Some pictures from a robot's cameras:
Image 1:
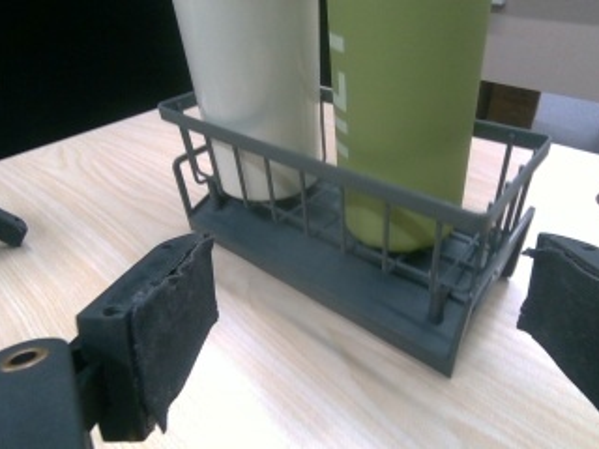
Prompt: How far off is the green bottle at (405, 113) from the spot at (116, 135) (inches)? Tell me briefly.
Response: Approximately 17.2 inches.

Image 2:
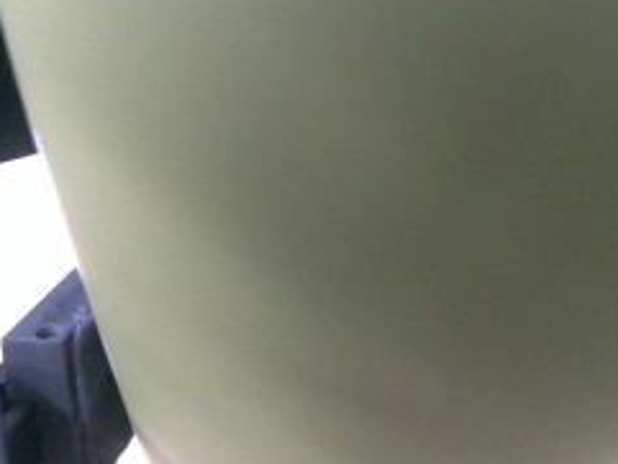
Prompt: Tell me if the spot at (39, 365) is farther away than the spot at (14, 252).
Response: No.

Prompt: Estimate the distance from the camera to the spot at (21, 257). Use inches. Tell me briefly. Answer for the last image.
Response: Somewhere near 15.2 inches.

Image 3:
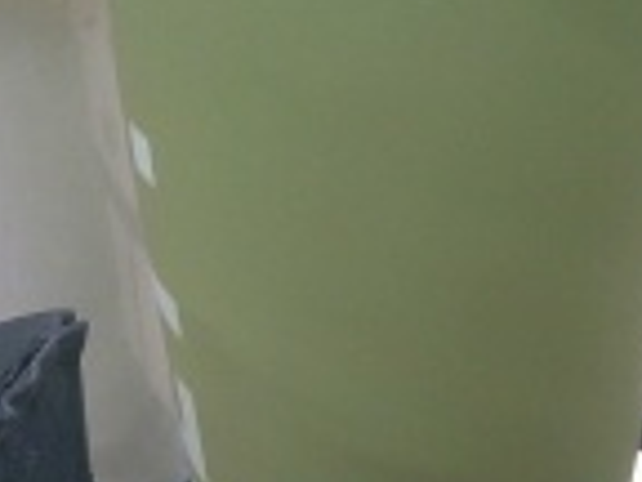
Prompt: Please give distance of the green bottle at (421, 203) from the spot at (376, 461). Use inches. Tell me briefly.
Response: That's roughly 1.4 inches.

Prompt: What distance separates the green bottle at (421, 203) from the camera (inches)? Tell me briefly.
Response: Somewhere near 3.7 inches.

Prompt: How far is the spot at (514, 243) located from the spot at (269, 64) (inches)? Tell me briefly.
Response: About 1.1 inches, straight-line.

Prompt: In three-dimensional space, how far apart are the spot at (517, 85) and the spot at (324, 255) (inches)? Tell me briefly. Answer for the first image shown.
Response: 61.8 inches or so.

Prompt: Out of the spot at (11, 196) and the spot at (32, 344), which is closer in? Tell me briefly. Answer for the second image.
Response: Should be the spot at (32, 344).

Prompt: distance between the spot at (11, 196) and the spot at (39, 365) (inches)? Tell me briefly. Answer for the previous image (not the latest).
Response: roughly 17.0 inches

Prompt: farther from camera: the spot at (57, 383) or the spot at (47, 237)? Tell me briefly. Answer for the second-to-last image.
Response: The spot at (47, 237) is the more distant one.

